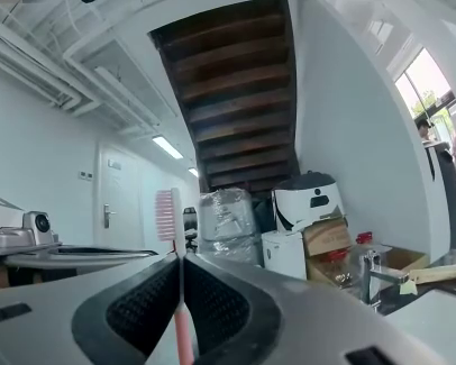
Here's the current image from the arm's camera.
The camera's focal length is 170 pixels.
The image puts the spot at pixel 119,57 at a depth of 130 centimetres.
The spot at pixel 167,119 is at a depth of 264 centimetres.
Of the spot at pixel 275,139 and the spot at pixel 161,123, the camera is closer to the spot at pixel 275,139.
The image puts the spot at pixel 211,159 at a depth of 243 centimetres.
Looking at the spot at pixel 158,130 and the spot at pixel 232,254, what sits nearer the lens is the spot at pixel 232,254.
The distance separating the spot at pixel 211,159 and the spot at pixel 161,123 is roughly 121 centimetres.
